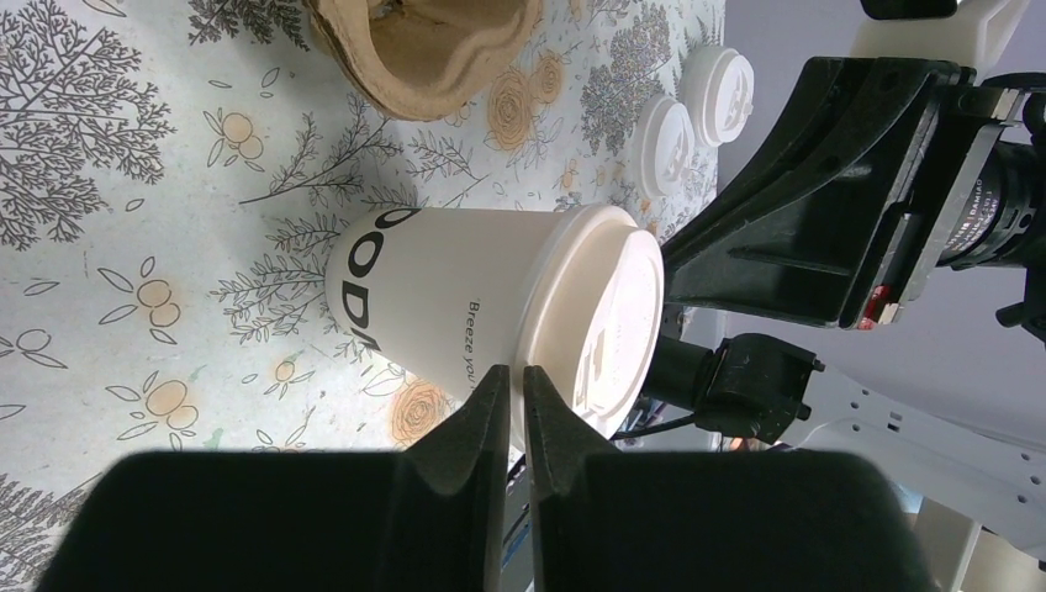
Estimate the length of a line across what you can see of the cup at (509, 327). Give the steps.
Real span ≈ 12.6 cm
Opposite edges: (347, 330), (658, 326)
Apparent span = √((658 − 347)² + (330 − 326)²) = 311 px
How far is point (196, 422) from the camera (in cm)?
18.9
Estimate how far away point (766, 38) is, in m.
0.594
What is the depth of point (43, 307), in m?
0.147
